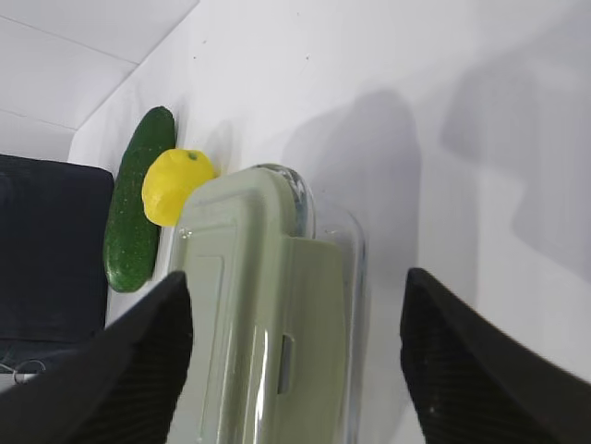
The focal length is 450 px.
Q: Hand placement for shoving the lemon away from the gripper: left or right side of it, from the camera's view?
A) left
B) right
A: B) right
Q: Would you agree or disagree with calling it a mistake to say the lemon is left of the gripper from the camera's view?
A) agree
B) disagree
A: B) disagree
